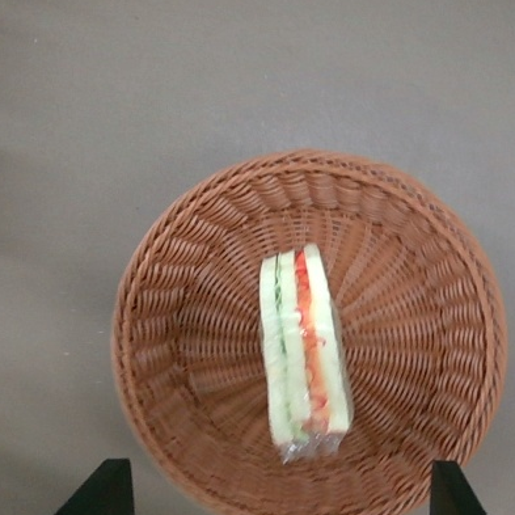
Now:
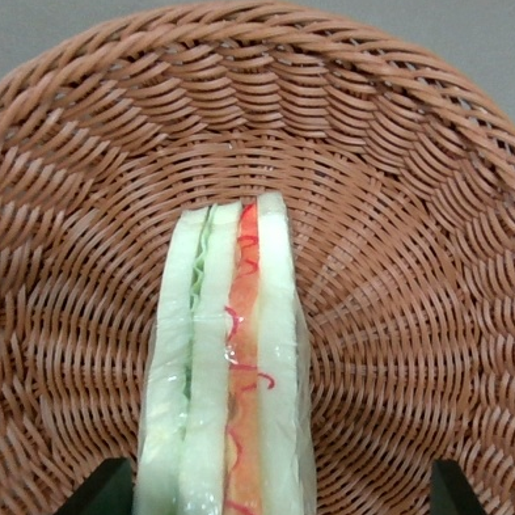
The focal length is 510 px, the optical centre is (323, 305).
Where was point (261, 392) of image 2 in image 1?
[319, 347]
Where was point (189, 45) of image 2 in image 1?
[261, 176]
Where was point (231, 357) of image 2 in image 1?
[302, 332]
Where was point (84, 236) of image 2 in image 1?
[207, 278]
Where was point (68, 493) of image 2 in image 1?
[209, 428]
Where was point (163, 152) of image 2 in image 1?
[246, 226]
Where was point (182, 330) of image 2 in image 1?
[276, 322]
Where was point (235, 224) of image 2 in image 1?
[293, 264]
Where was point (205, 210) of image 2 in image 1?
[275, 257]
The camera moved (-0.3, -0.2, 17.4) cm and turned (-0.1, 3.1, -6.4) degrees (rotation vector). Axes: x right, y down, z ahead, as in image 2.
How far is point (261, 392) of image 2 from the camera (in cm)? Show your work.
Match in image 1: (319, 347)
Lens distortion: small
Without the rotation = (319, 347) rotated by (0.1, -3.1, 6.4) degrees = (287, 344)
Disparity in y = 344 - 392 = -48 px
Pixels from centre = 344 - 305 = 39 px
Depth = (focal length * move down - pixels from centre * move ahead) / disparity = (510 * (-0.2) - 39 * 17.4) / (-48) = (-102 - 678.6) / (-48) = -780.6 / (-48) = 16.3 cm
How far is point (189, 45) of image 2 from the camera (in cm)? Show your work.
Match in image 1: (261, 176)
Lens distortion: small
Without the rotation = (261, 176) rotated by (0.1, -3.1, 6.4) degrees = (248, 166)
Disparity in y = 166 - 45 = 121 px
Pixels from centre = 166 - 305 = -139 px
Depth = (focal length * move down - pixels from centre * move ahead) / disparity = (510 * (-0.2) - (-139) * 17.4) / 121 = (-102 - (-2418.6)) / 121 = 2316.6 / 121 = 19.1 cm
